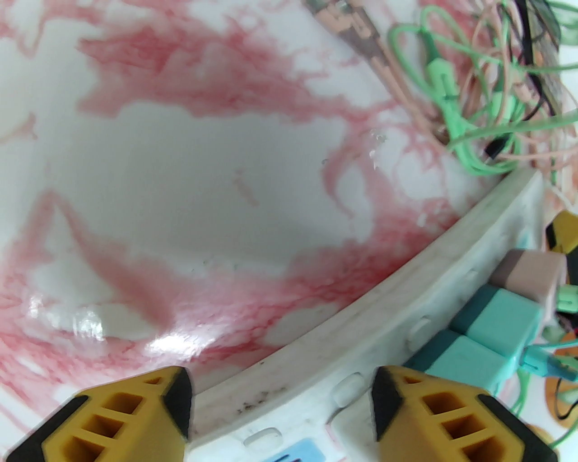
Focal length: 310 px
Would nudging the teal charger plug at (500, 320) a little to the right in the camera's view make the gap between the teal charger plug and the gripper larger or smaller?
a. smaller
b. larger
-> b
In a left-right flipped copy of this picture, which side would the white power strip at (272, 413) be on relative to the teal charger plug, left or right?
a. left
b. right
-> b
